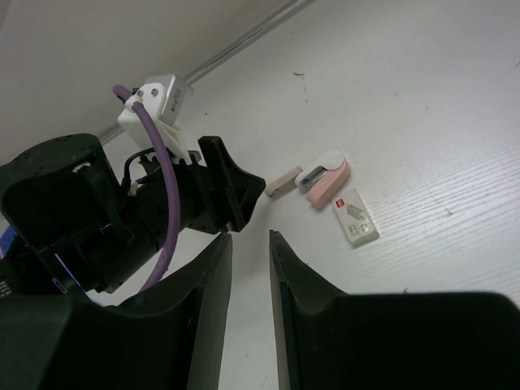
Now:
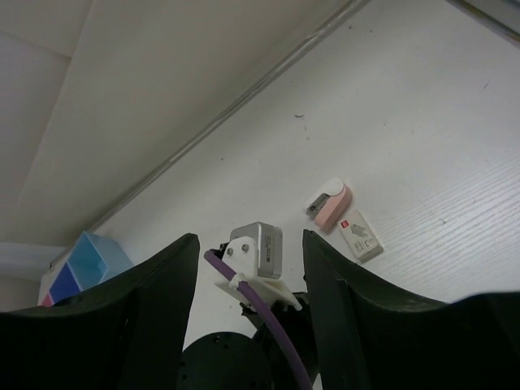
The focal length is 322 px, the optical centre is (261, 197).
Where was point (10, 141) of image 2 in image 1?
out of view
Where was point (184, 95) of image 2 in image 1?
[168, 33]
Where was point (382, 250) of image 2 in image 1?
[377, 236]
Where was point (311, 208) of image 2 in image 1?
[304, 181]
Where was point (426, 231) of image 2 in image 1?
[429, 220]
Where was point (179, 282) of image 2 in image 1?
on the gripper
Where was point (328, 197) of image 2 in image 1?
[325, 170]
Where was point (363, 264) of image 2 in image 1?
[354, 250]
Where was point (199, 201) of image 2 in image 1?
hidden
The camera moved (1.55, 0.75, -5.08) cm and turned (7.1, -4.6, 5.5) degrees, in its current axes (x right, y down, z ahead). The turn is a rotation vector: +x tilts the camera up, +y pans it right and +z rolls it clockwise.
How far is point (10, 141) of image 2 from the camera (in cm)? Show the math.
Match in image 1: out of view, so can't triangulate
Depth by eye ~ 60.6 cm
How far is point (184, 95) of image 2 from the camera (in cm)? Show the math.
Match in image 1: (168, 33)
Lens distortion: small
Without the rotation = (168, 33) rotated by (-7.1, 4.6, -5.5) degrees = (187, 91)
Parallax in y = 91 - 95 = -4 px, too small to triangulate
Depth by eye ~ 62.5 cm
